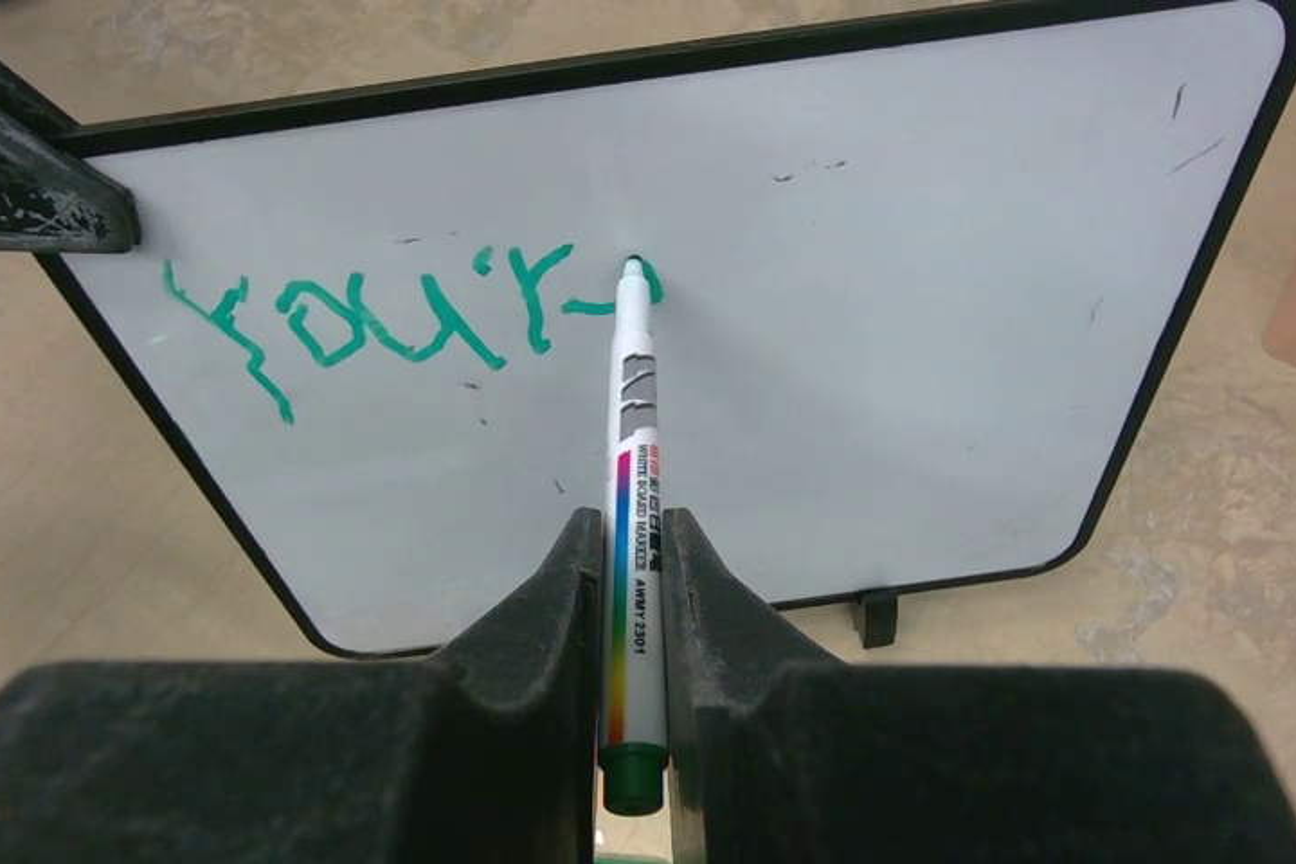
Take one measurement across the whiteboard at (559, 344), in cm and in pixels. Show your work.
Physical span ~ 29.6 cm
Opposite edges: (141, 395), (1204, 267)
Span in the image = sqrt((1204 - 141)**2 + (395 - 267)**2) = 1071 px
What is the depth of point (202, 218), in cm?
18.3
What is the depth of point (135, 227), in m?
0.180
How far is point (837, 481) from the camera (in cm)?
25.6
